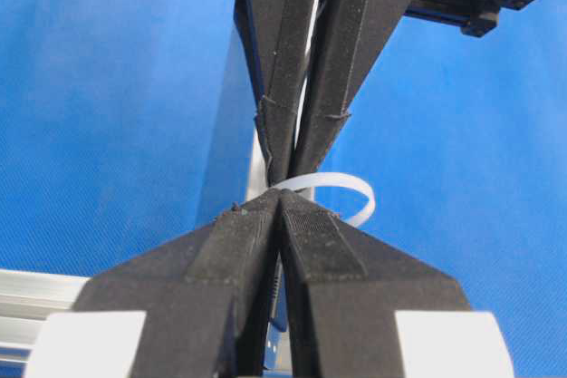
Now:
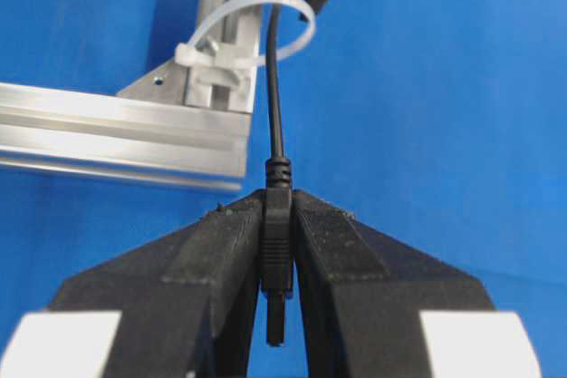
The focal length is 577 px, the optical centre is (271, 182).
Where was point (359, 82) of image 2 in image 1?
[428, 252]
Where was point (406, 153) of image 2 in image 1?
hidden
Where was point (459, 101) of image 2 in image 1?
[547, 270]
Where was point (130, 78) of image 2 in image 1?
hidden
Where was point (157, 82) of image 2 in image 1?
hidden
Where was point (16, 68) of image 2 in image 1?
[54, 254]
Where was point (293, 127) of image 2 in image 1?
hidden
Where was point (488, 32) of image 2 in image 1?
[566, 190]
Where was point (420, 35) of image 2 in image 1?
[491, 198]
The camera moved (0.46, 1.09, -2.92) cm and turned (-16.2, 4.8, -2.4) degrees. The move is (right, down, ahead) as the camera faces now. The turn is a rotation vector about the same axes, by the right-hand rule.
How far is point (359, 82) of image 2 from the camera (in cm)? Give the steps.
In image 1: (428, 252)
Lens distortion: small
With the camera's turn undone = (428, 252) rotated by (16.2, -4.8, 2.4) degrees = (378, 93)
Disparity in x = 378 - 359 = 19 px
Pixels from centre = 378 - 271 = 107 px
Depth = (focal length * move right - pixels from centre * move ahead) / disparity = (577 * 0.46 - 107 * (-2.92)) / 19 = (265.42 - (-312.44)) / 19 = 577.86 / 19 = 30.4 cm
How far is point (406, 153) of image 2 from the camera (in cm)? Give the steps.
In image 1: hidden, so can't triangulate
Depth: about 28.6 cm
